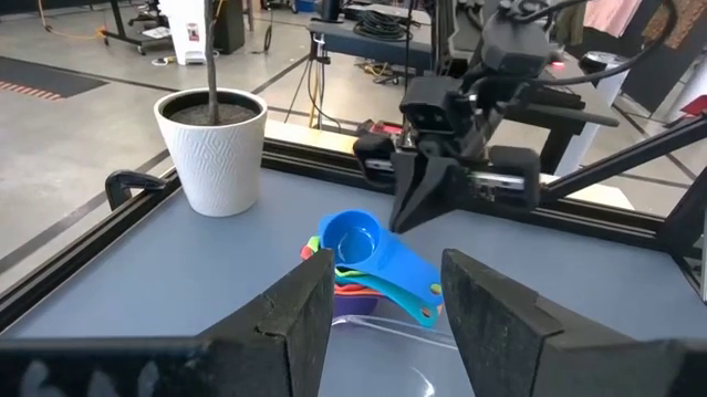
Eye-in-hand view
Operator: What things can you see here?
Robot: Colorful measuring cups, a white plant pot, a robot arm, black gripper fingers and a gray table
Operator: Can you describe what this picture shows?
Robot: A gray tabletop in a workshop holds a stack of colorful measuring cups and a white plant pot, with a black robot arm reaching in from the far side.
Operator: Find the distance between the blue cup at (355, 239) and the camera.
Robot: 0.37 m
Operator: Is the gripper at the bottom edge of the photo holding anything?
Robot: Its two black fingers are apart and don't appear to be gripping anything.
